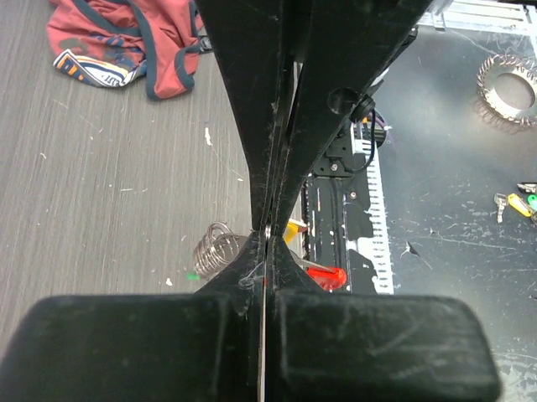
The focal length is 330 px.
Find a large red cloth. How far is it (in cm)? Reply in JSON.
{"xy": [106, 42], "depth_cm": 52.1}
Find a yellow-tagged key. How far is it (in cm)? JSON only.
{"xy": [517, 203], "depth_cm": 55.7}
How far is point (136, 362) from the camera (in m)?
0.03
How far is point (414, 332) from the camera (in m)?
0.03
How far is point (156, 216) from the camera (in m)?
0.48
